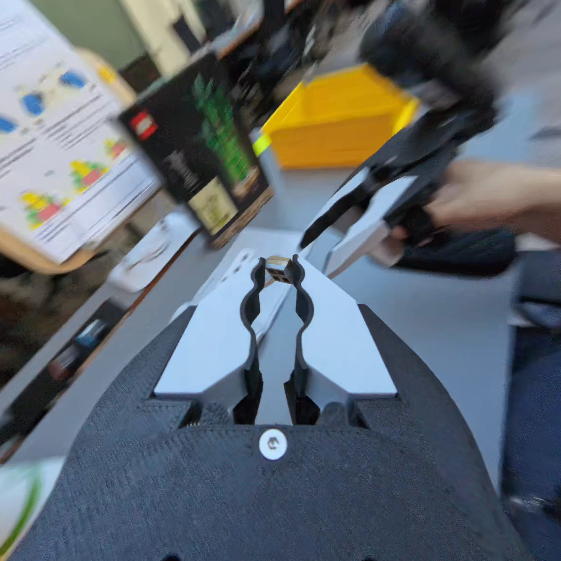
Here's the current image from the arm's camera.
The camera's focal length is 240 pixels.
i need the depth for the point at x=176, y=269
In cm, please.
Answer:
The camera is 51.8 centimetres from the point at x=176, y=269.
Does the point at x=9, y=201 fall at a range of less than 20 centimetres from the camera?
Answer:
Nope
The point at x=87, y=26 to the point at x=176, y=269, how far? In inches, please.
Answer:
Straight line: 183.2 inches.
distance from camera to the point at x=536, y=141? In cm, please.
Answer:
127.2 centimetres.
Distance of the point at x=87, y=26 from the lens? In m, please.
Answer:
I'd say 3.013 metres.
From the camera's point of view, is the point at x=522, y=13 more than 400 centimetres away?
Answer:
Nope
